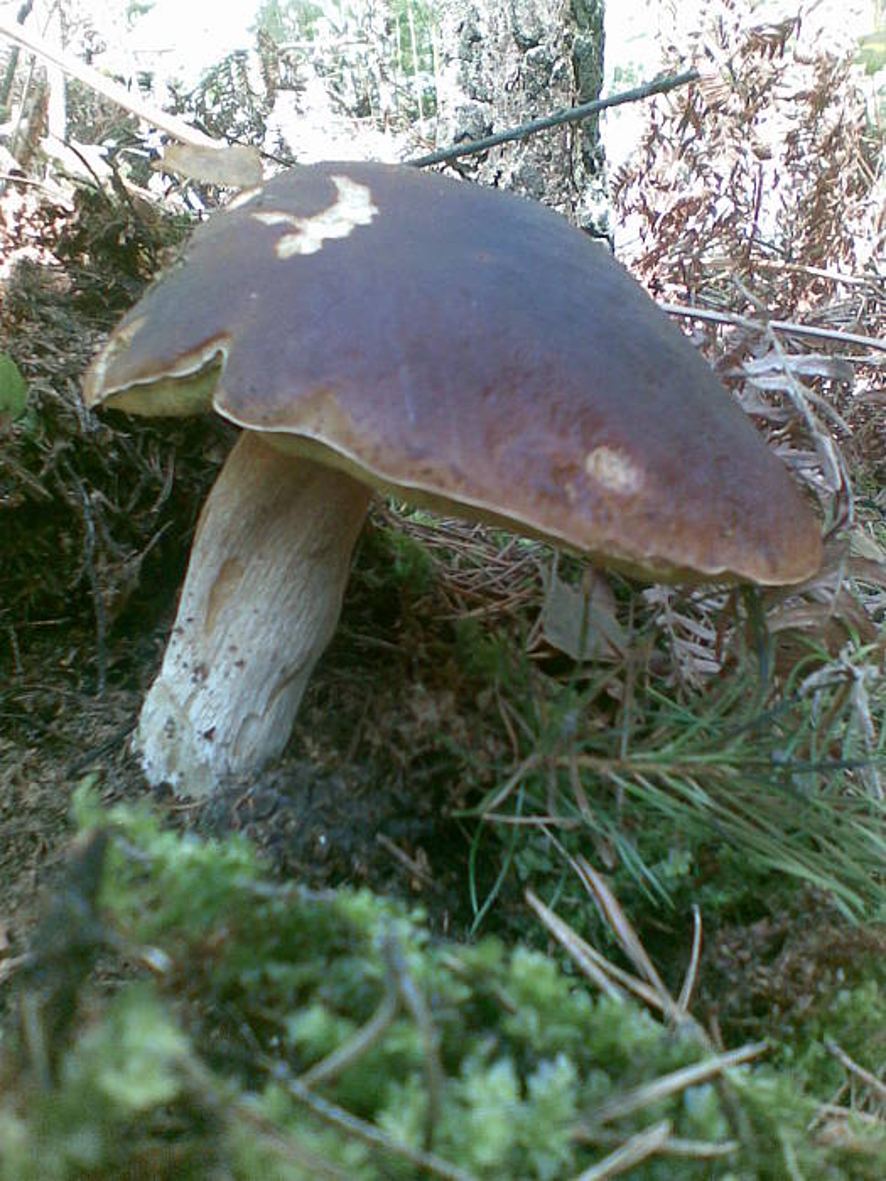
Prompt: Straight-line distance, the dead leaf seen at (583, 620) to the mushroom stem seen at (248, 614), in inches? Just the number.
Response: 3.0

Prompt: What's the minimum gripper opening that fits around the mushroom stem seen at (248, 614), in inches? Just the number.
Response: 1.4

Prompt: Which is farther from the spot the photo was taken from, the dead leaf seen at (583, 620) or the mushroom cap seen at (464, 370)?
Response: dead leaf

Prompt: How wide is the dead leaf seen at (583, 620), for grasping purposes, in inches? Just the number.
Response: 1.0

Prompt: Actual length of the mushroom cap seen at (464, 370), please. Give it in inches. Just the number.
Response: 5.2

